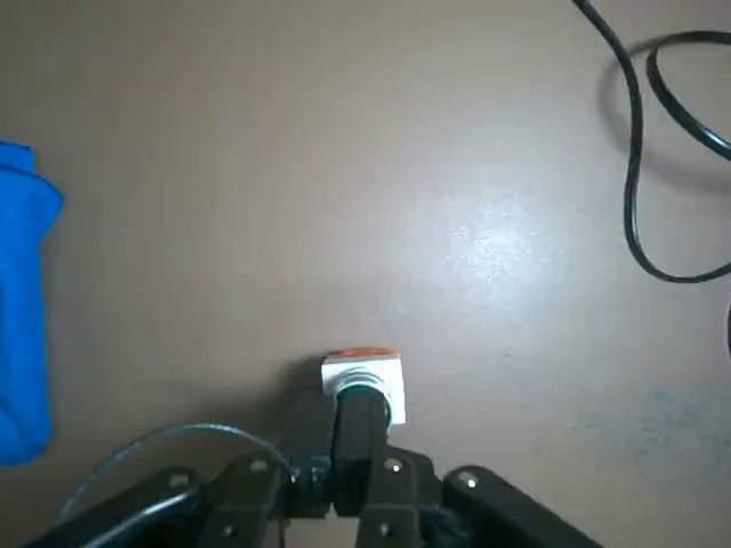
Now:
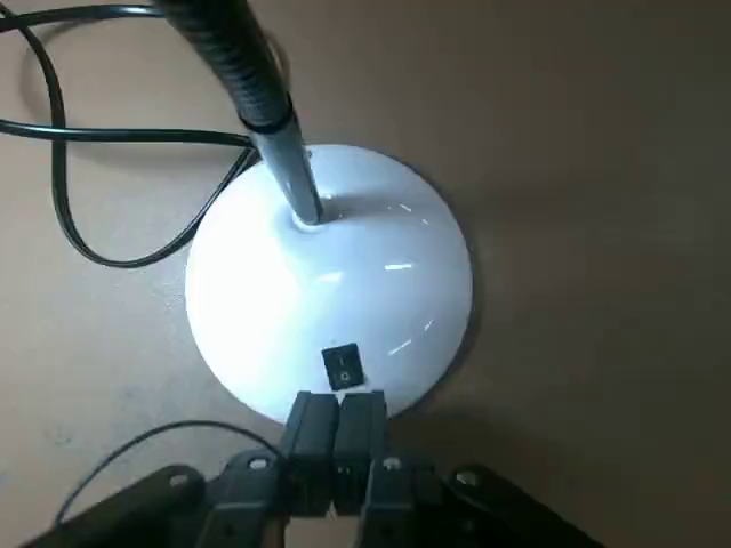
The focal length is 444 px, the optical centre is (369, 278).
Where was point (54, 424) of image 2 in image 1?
[592, 413]
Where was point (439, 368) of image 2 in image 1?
out of view
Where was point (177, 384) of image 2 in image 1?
[707, 396]
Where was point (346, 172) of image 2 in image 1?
out of view
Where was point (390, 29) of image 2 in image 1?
out of view
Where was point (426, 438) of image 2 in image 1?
out of view
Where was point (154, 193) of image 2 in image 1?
[715, 221]
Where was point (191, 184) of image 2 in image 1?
out of view
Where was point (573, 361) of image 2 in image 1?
out of view
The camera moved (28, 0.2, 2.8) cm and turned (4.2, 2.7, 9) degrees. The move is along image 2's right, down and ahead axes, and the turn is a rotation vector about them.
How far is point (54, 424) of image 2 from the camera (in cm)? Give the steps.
In image 1: (592, 413)
Lens distortion: small
With the camera's turn undone = (592, 413) rotated by (-4.2, -2.7, -9) degrees = (592, 410)
Shift in x = 592 − 54 = 538 px
Pixels from centre = 592 − 369 = 223 px
Depth = (focal length × move right − pixels from centre × move ahead) / shift = (444 × 28 − 223 × 2.8) / 538 = (12432 − 624.4) / 538 = 11807.6 / 538 = 21.9 cm
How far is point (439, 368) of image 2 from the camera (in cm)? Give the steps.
In image 1: out of view, so can't triangulate
Depth ≈ 21.1 cm
